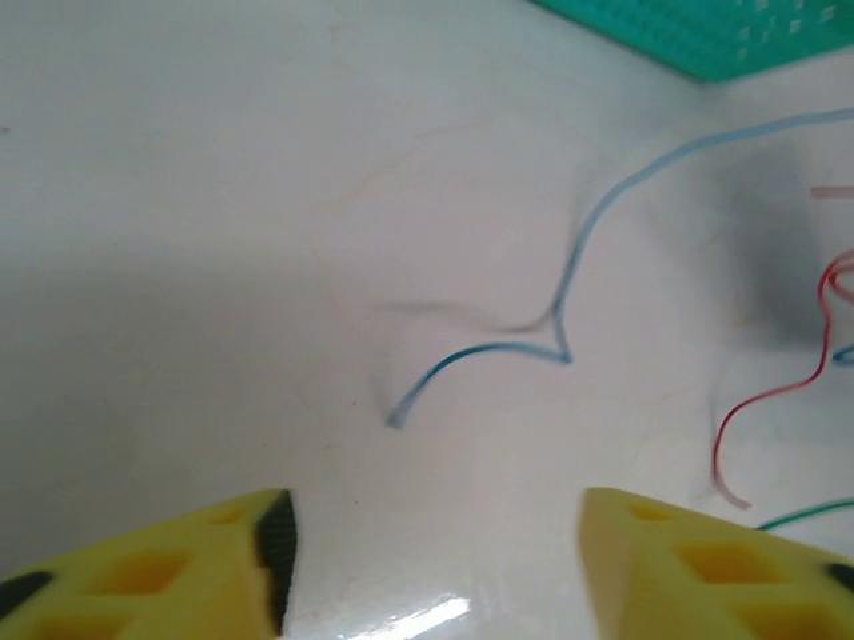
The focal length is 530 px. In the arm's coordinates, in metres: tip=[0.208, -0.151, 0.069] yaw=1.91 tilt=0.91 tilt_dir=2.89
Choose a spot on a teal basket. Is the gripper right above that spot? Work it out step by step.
Teal basket: at (715, 40)
Going straight down, the gripper lands at: (313, 498)
Error right in the picture ~ 0.181 m
Error up in the picture ~ 0.209 m
Picture right, in the arm's axes = (cos(yaw), sin(yaw)) = (cos(1.91), sin(1.91)) = (-0.333, 0.943)
Picture up, in the arm's axes = (-sin(yaw), cos(yaw)) = (-0.943, -0.333)
Move = error right * picture right + error up * picture up = 0.181 * (-0.333, 0.943) + 0.209 * (-0.943, -0.333) = (-0.257, 0.101) m
New position = tip + move = (0.208, -0.151) + (-0.257, 0.101) = (-0.049, -0.050) m
Distance to move = sqrt((-0.257)**2 + 0.101**2) = 0.276 m
Lined up (within 0.02 m)? 0.276 >= 0.02, so no
